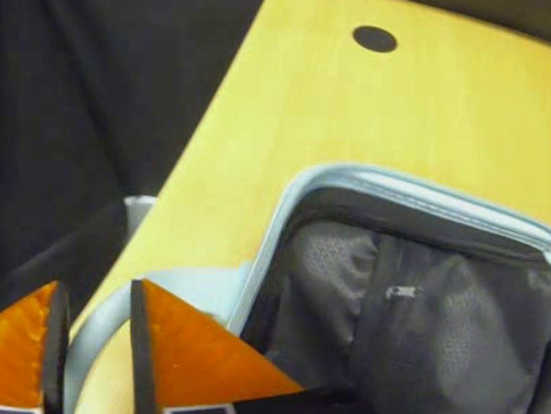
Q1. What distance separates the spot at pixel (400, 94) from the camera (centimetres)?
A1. 42.8

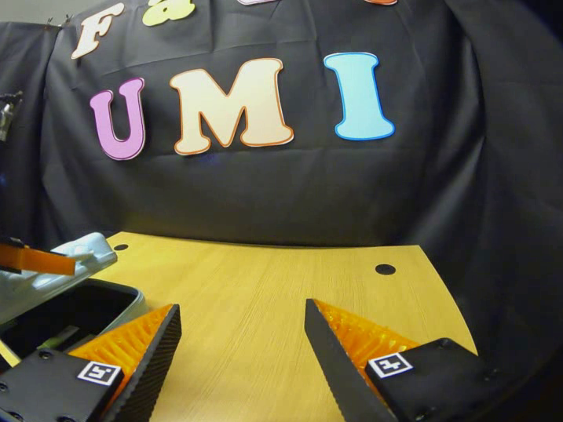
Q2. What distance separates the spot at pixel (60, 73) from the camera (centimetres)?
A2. 66.3

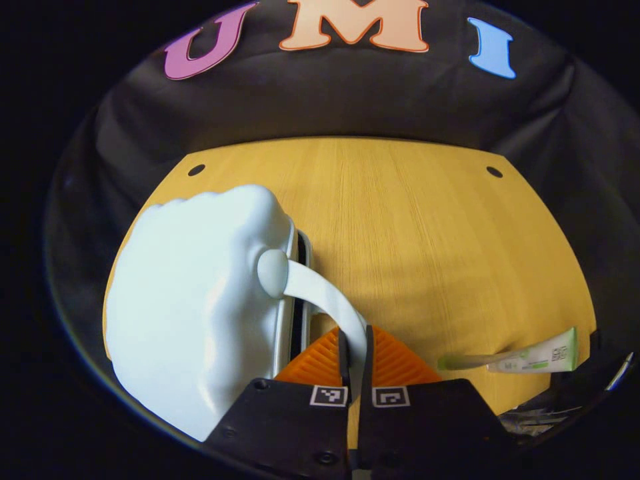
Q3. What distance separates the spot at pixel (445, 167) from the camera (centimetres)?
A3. 43.1

